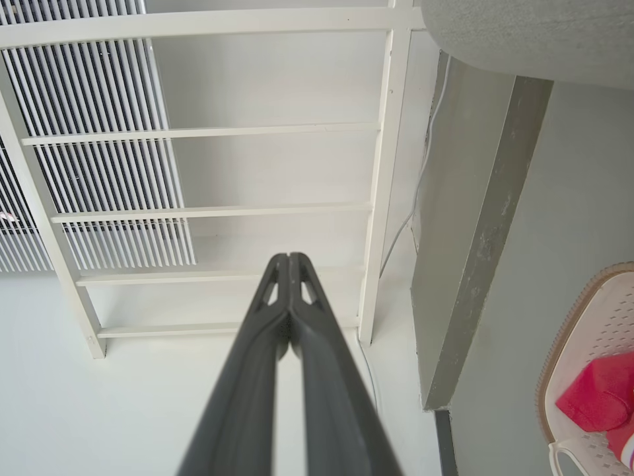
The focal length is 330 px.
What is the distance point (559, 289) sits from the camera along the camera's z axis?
61.3 centimetres

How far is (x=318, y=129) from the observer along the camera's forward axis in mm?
723

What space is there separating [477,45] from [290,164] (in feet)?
2.45

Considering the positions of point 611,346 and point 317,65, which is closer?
point 611,346

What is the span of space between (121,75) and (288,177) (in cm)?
52.4

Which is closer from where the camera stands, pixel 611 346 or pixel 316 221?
pixel 611 346

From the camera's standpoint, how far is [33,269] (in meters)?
0.99

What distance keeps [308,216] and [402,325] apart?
0.46m

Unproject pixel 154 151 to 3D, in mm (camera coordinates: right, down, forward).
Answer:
(-382, -205, 721)

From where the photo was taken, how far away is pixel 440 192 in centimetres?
87.1

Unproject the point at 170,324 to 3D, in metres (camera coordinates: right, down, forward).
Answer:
(-0.455, 0.272, 0.966)

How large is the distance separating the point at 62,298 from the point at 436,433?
1.26 metres

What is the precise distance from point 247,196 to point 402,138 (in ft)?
1.61

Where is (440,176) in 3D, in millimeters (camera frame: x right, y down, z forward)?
(313, -158, 867)

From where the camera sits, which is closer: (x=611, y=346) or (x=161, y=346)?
(x=611, y=346)

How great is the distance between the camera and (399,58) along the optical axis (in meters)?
0.67

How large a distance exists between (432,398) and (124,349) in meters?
0.95

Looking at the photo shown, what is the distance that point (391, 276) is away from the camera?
1.11 meters

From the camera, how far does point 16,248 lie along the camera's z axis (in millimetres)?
944

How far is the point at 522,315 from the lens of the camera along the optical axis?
70.7cm

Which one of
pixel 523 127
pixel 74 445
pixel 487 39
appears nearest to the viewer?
pixel 487 39

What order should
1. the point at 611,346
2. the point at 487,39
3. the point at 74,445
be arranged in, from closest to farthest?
1. the point at 487,39
2. the point at 611,346
3. the point at 74,445

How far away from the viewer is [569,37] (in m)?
0.20
